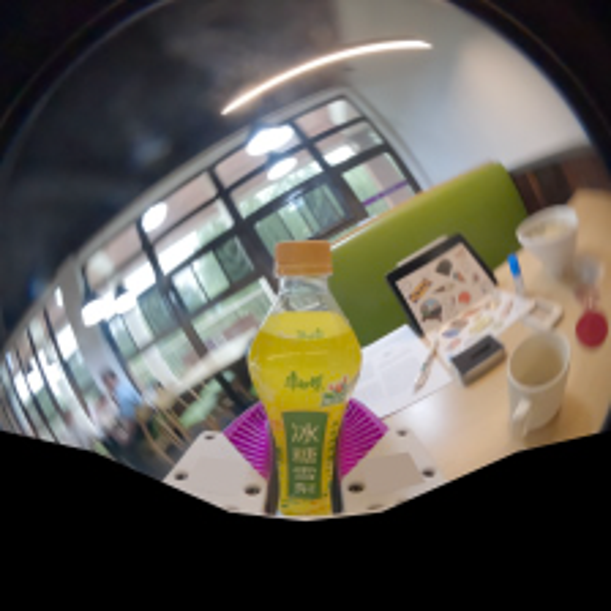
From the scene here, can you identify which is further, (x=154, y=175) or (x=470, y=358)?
(x=154, y=175)

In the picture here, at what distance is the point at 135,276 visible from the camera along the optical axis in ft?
9.31

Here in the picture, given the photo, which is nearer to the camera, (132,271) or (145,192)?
(145,192)

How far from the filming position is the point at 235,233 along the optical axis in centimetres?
294.3

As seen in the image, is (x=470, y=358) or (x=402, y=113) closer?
(x=470, y=358)

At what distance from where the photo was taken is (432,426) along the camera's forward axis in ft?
0.82

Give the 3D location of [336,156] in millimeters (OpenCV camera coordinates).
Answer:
(403, -1991, 2761)

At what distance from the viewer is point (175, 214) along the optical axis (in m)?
2.83

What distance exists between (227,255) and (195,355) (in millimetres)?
1464

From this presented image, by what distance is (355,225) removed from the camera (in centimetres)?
290.3

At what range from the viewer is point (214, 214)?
9.491 ft

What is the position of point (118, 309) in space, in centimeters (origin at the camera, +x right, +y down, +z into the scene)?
(-292.7, 8.4, 282.7)

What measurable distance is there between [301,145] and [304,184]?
0.60 m

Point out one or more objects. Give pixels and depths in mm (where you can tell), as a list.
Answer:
- green chair [451,214]: 952 mm
- bottle [304,383]
- white table [478,410]: 217 mm
- tablet [443,282]: 512 mm
- white mug [538,375]

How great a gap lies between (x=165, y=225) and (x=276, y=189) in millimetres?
1676

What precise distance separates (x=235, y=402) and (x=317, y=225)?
227.8 centimetres

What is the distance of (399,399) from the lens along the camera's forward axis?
0.35 m

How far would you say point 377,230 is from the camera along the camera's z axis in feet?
3.44
